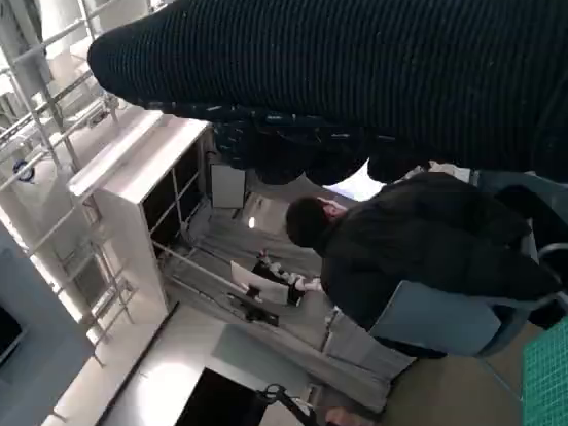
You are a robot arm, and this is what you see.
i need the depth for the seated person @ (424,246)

88.5 cm

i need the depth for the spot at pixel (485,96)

6.1 cm

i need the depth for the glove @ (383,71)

6.4 cm

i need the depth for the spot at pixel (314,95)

7.0 cm

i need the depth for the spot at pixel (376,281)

92.8 cm

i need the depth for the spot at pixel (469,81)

6.1 cm

